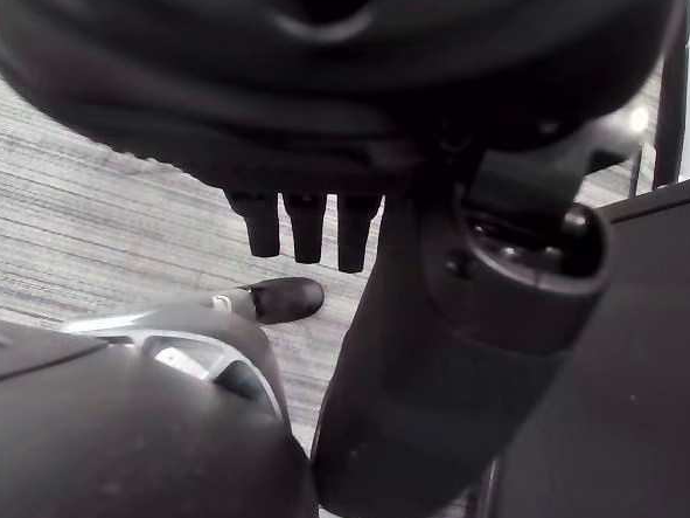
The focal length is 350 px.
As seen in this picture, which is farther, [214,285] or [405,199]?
[214,285]

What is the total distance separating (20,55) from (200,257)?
592 millimetres

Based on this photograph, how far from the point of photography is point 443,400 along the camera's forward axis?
0.066 meters

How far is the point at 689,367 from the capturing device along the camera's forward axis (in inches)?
8.75

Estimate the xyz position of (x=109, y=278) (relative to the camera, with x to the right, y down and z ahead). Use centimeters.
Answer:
(-38.5, 3.3, 58.0)

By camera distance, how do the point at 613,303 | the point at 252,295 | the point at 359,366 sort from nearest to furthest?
1. the point at 359,366
2. the point at 613,303
3. the point at 252,295

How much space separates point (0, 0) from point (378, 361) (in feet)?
0.261

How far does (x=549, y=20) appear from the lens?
0.038m

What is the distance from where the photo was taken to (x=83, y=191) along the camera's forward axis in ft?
1.944

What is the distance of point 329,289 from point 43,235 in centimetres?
47.0

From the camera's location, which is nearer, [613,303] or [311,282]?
[613,303]

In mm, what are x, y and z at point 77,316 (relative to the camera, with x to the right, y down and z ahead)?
(-428, 92, 568)

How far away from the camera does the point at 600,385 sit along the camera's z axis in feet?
0.912

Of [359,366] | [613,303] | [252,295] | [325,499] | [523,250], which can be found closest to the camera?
[523,250]

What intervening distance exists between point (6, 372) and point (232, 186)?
6.3cm

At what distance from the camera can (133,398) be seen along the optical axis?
79 mm

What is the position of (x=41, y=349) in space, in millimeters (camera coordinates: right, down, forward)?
(-77, 23, 89)

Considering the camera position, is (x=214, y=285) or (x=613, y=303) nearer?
(x=613, y=303)

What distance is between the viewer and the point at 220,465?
73 mm

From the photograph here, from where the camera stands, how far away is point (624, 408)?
0.836ft

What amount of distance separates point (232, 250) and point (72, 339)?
0.525 meters

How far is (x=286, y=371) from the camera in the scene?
540 mm
